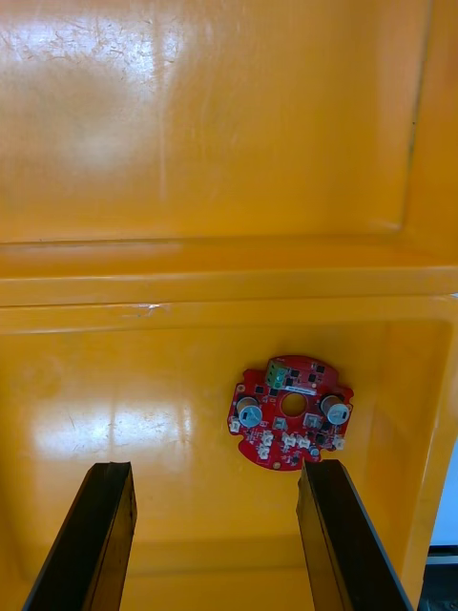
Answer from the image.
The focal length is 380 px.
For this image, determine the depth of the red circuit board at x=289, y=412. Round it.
Roughly 28 cm
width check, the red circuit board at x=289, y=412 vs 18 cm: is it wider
No
